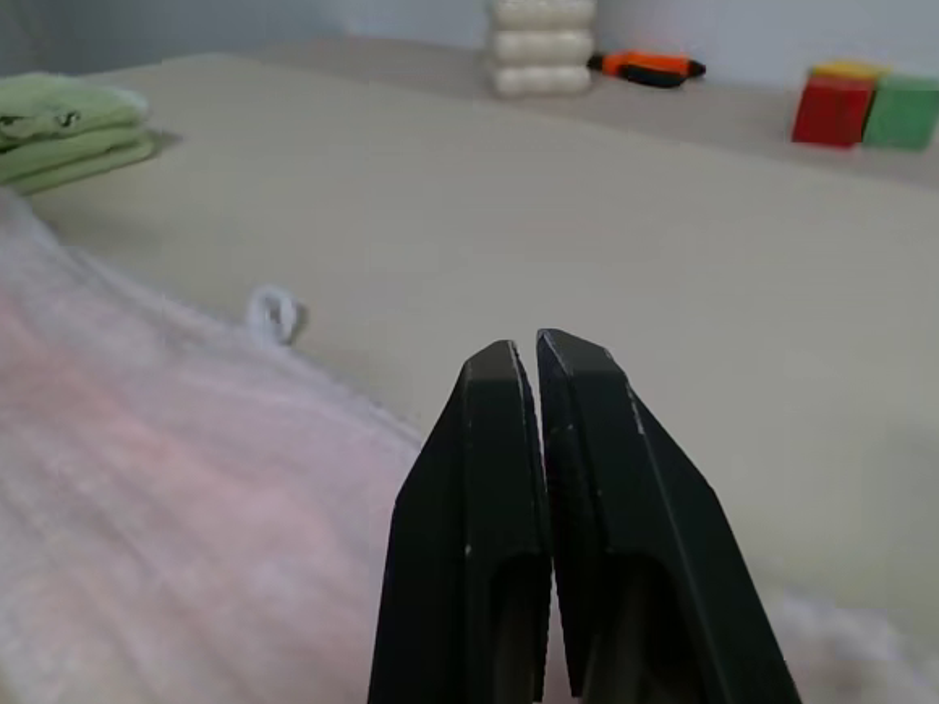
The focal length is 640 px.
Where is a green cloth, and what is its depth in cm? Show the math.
Location: (39, 165)
Opposite edges: (54, 140), (65, 182)
Size in the image = sqrt((65 - 54)^2 + (182 - 140)^2) = 43 px
Actual size ≈ 2.6 cm
Depth = focal length * actual size / size in the image = 640 * 2.6 / 43 = 38.7 cm
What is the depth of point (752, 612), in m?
0.057
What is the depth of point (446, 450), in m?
0.074
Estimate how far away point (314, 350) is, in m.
0.237
